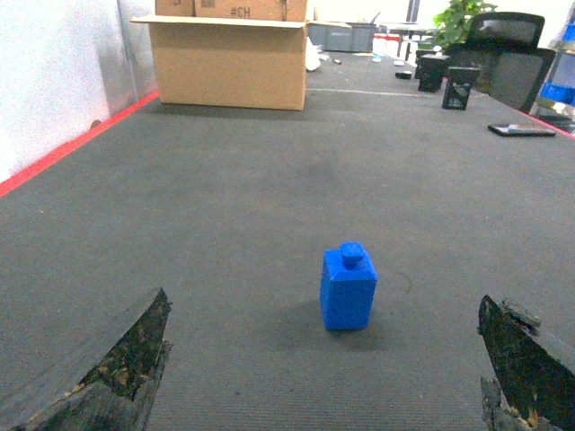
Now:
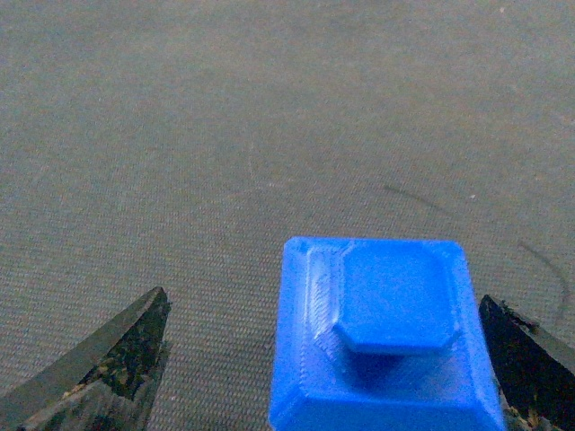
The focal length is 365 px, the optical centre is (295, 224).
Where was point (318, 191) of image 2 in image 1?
[317, 257]
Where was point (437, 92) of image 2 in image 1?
[359, 220]
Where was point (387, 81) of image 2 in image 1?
[337, 216]
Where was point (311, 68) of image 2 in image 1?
[301, 211]
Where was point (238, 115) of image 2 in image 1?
[274, 230]
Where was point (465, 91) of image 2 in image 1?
[371, 219]
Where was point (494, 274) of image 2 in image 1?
[386, 280]
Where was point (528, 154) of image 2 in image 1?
[397, 243]
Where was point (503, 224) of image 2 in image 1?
[388, 265]
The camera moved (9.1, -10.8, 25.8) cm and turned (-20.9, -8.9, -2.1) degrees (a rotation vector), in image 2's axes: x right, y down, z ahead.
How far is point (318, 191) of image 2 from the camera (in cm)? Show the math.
Match in image 1: (317, 257)
Lens distortion: small
With the camera's turn undone = (317, 257) rotated by (20.9, 8.9, 2.1) degrees = (379, 122)
Parallax in y = 122 - 191 = -69 px
Pixels from centre = 122 - 224 = -102 px
Depth = (focal length × move down - pixels from centre × move ahead) / parallax = (365 × (-10.8) - (-102) × 25.8) / (-69) = (-3942 - (-2631.6)) / (-69) = -1310.4 / (-69) = 19.0 cm
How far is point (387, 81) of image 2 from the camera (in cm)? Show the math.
Match in image 1: (337, 216)
Lens distortion: small
With the camera's turn undone = (337, 216) rotated by (20.9, 8.9, 2.1) degrees = (405, 75)
Parallax in x = 405 - 387 = 18 px
Pixels from centre = 405 - 295 = 110 px
Depth = (focal length × move right - pixels from centre × move ahead) / parallax = (365 × 9.1 - 110 × 25.8) / 18 = (3321.5 - 2838) / 18 = 483.5 / 18 = 26.9 cm
